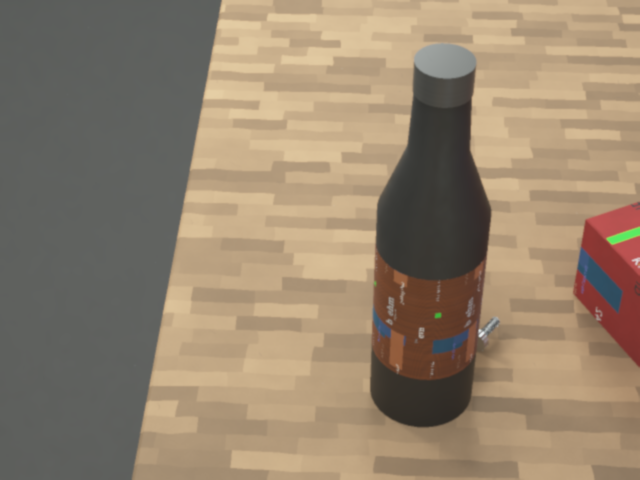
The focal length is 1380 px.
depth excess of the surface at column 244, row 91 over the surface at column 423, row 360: 28.5 cm
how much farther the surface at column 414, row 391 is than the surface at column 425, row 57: 10.9 cm
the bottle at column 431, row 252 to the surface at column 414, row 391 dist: 10.5 cm
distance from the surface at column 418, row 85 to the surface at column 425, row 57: 1.4 cm
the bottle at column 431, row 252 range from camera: 70.4 cm
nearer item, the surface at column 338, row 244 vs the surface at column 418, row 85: the surface at column 418, row 85
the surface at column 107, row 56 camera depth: 258.6 cm
